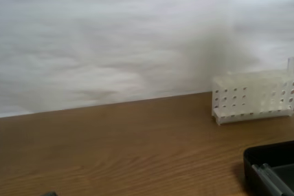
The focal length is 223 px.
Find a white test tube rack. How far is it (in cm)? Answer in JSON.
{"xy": [254, 98], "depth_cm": 47.9}
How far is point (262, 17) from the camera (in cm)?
57.8
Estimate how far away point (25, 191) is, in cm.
34.9
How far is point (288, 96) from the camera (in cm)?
48.8
